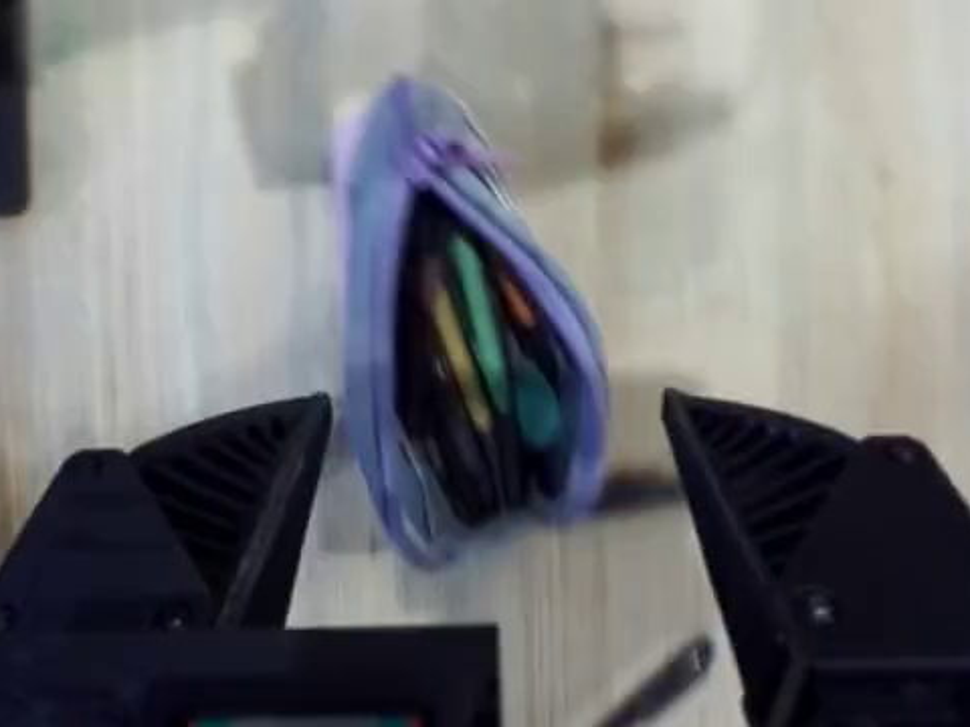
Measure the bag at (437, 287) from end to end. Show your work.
True size ≈ 20.2 cm
Edges: (372, 101), (520, 520)
Size in pixels = √((520 − 372)² + (520 − 101)²) = 444 px
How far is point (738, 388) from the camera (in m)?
0.381
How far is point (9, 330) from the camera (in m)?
0.373
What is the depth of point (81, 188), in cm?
37.2
